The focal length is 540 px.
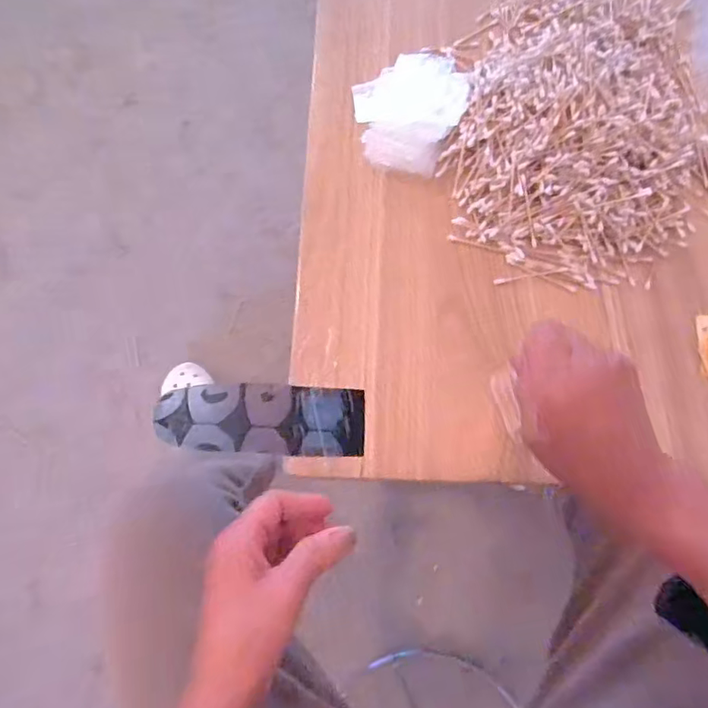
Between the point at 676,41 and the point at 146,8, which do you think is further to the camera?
the point at 146,8

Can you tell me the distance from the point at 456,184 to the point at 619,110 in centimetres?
17.1

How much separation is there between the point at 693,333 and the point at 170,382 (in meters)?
0.781

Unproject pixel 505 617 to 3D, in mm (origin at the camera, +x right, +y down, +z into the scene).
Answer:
(233, 407, 825)

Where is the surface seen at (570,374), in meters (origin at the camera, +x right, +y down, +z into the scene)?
(0.131, 0.012, 0.323)

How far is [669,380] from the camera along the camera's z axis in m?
0.484

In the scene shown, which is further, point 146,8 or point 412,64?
point 146,8

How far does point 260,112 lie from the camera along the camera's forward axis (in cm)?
126.6

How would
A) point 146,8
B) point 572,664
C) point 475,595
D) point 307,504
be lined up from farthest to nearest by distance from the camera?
1. point 146,8
2. point 475,595
3. point 572,664
4. point 307,504

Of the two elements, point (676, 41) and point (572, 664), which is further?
point (676, 41)

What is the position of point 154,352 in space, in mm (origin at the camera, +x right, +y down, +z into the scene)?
(-390, -2, 1047)

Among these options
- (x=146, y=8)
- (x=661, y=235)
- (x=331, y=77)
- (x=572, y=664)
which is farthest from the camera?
(x=146, y=8)

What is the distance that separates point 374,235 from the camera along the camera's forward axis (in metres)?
0.542

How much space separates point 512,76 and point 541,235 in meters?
0.169

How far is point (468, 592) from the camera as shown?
0.864 m

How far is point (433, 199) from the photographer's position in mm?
557

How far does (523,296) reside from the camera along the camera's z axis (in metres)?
0.514

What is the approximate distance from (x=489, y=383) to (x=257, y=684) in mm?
290

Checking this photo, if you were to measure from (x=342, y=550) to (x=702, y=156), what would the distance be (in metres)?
0.540

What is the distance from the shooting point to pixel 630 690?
398 millimetres

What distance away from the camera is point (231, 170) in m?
1.239

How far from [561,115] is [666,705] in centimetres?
49.9

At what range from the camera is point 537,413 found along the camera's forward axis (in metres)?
0.332
